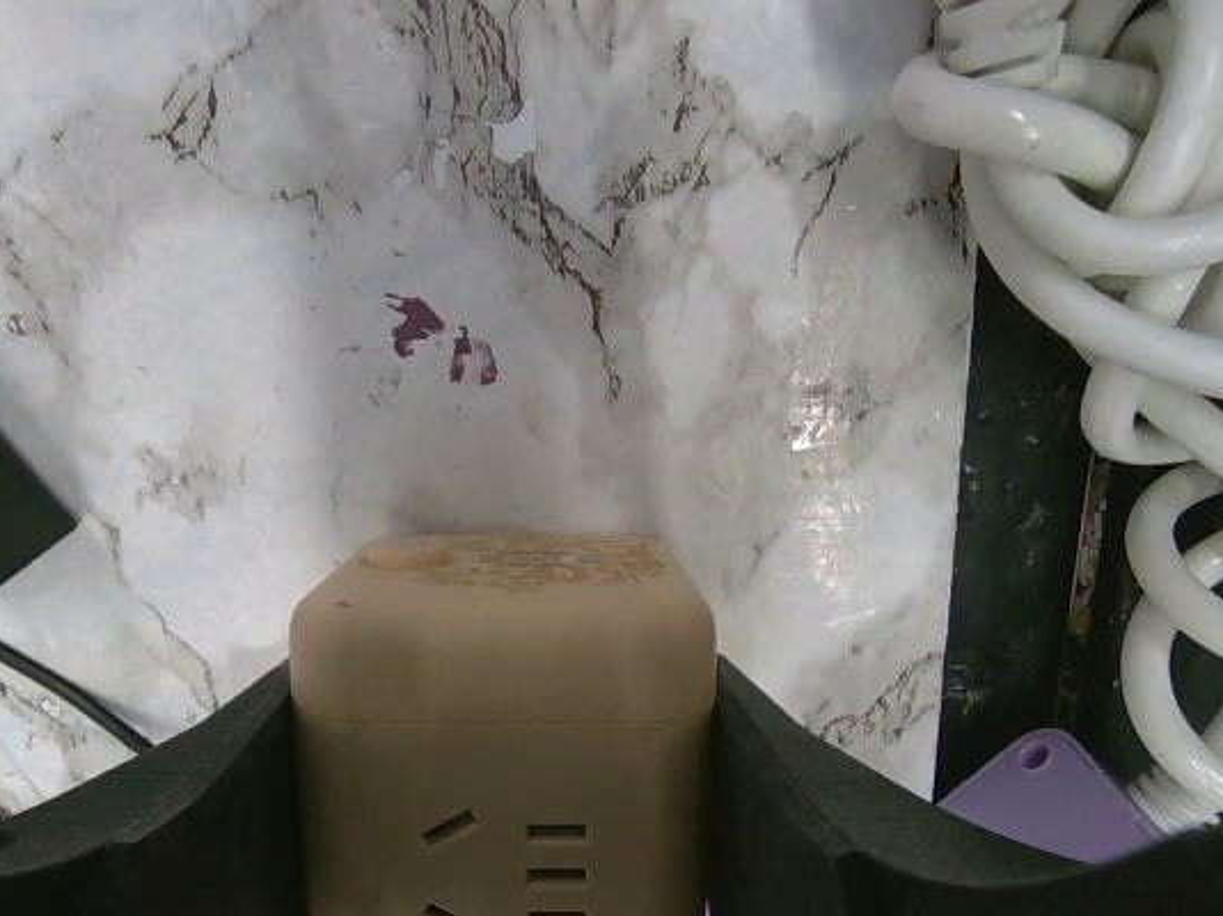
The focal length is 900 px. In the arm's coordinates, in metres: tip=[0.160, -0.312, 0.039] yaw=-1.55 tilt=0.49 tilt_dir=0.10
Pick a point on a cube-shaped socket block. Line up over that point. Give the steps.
Cube-shaped socket block: pixel (500, 777)
Spot straight below the gripper: (512, 674)
Offset right in the picture ≈ 0.002 m
Offset up in the picture ≈ 0.005 m (measured in the arm's xy plane; from this camera angle, the point appears below the landing spot)
Picture right, in the arm's axes = (cos(yaw), sin(yaw)) = (cos(-1.55), sin(-1.55)) = (0.021, -1.000)
Picture up, in the arm's axes = (-sin(yaw), cos(yaw)) = (1.000, 0.021)
Move = offset right × picture right + offset up × picture up = 0.002 × (0.021, -1.000) + 0.005 × (1.000, 0.021) = (0.005, -0.002) m
Target = tip + move = (0.160, -0.312) + (0.005, -0.002) = (0.165, -0.314) m
Distance to move = √(0.005² + (-0.002)²) = 0.005 m
Lined up before moving (within 0.02 m)? 0.005 < 0.02, so yes
